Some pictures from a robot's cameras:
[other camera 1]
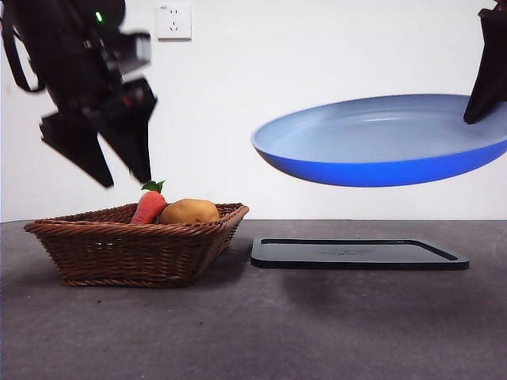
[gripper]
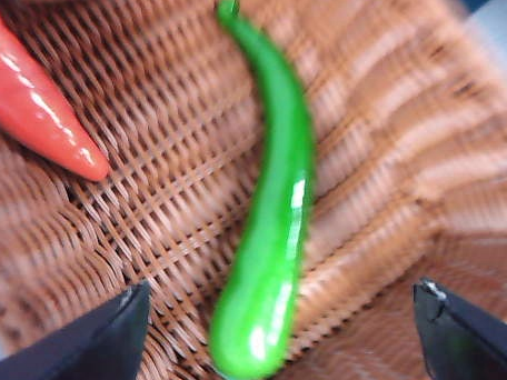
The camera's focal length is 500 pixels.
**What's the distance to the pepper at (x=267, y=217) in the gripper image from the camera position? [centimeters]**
Around 20.2 cm.

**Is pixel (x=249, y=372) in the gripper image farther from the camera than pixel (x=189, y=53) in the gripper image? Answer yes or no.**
No.

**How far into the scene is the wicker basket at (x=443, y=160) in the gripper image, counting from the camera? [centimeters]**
Around 21.4 cm.

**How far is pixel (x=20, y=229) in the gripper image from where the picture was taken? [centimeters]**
Around 19.4 cm.

